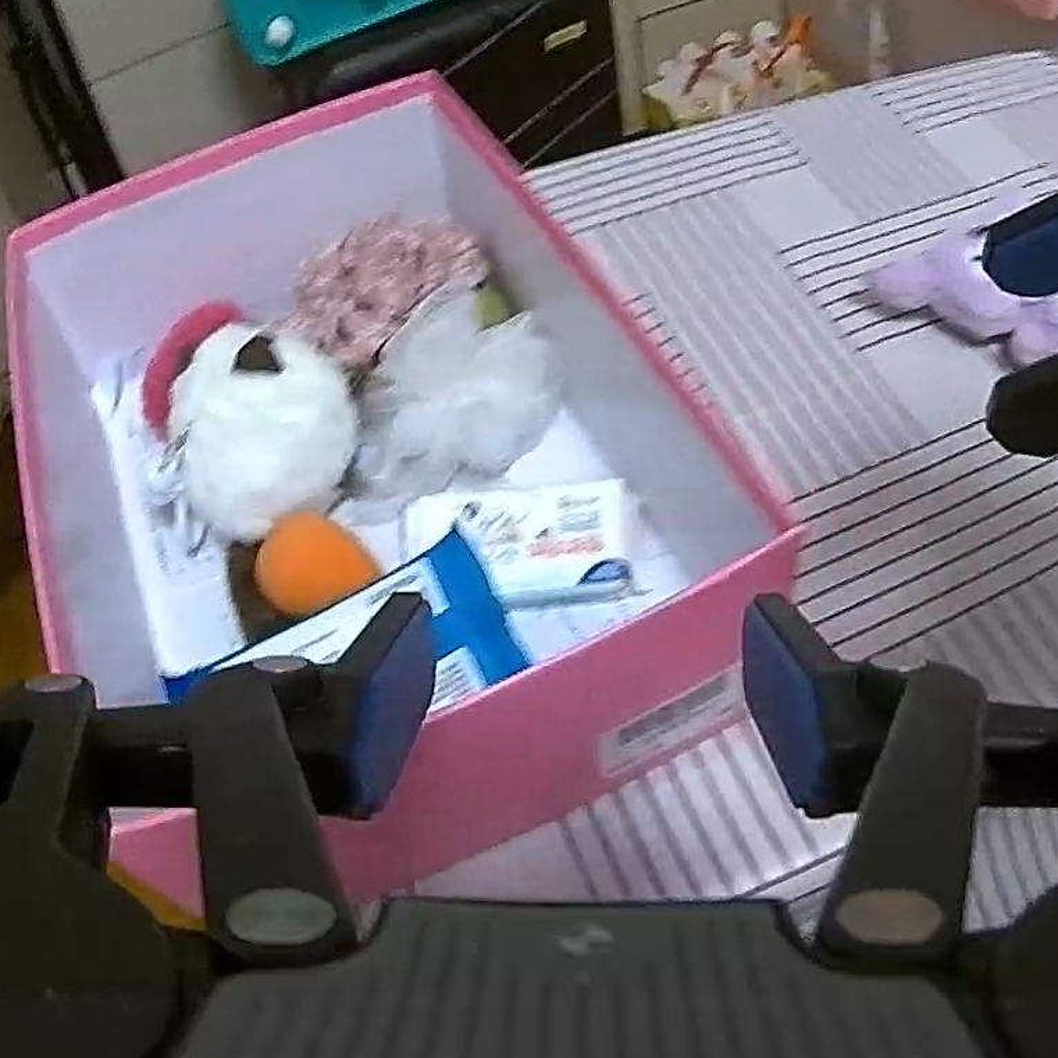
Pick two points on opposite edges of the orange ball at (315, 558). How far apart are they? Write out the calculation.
Real size ≈ 4.0 cm
Edge pixels: (261, 598), (350, 533)
Size in the image = √((350 - 261)² + (598 - 533)²) = 110 px
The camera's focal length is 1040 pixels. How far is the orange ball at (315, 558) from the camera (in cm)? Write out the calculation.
Distance = focal length · real size / size in the image = 1040 · 4.0 / 110 = 37.8 cm
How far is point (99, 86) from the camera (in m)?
1.019
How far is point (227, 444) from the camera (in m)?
0.360
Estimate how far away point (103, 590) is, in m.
0.327
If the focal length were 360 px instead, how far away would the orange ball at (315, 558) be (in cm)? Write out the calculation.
Distance = focal length · real size / size in the image = 360 · 4.0 / 110 = 13.1 cm
